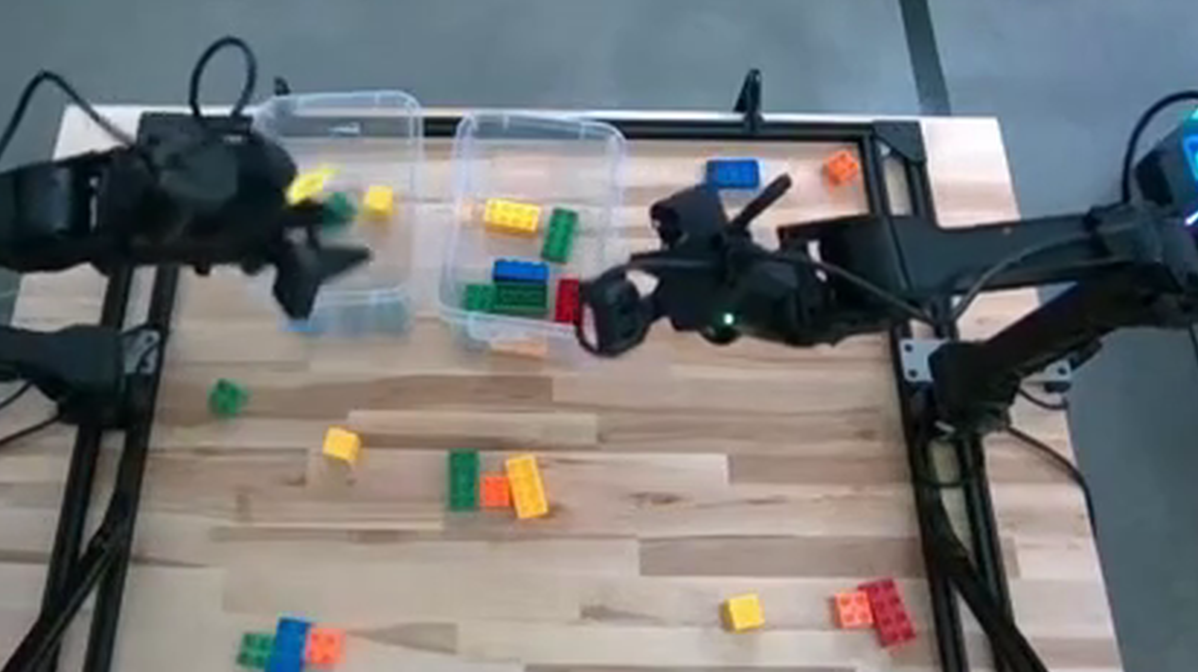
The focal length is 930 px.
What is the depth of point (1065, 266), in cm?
61.8
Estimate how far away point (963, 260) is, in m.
0.62
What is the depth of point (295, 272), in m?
0.70
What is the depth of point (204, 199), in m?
0.65
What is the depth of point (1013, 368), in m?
0.84
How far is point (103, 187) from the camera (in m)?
0.67
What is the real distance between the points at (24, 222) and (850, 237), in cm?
56.8
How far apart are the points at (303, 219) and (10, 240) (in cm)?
25.3
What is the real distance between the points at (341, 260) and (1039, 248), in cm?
52.4
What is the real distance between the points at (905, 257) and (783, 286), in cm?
8.2
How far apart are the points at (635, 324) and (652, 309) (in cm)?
2.8
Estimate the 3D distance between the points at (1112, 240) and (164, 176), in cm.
64.5
